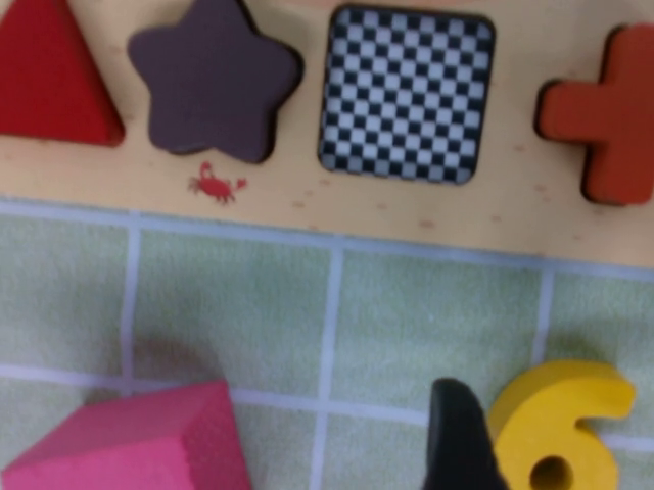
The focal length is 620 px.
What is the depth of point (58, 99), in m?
0.137
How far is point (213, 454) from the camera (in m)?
0.138
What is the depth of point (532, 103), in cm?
13.7
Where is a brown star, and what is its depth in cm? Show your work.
Location: (219, 79)
Edge pixels: (136, 69), (295, 87)
Apparent size = sqrt((295 - 136)^2 + (87 - 69)^2) = 160 px
Real size: about 3.5 cm
Depth = focal length * real size / apparent size = 620 * 3.5 / 160 = 13.6 cm
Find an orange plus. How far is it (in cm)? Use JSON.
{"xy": [607, 114], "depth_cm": 12.8}
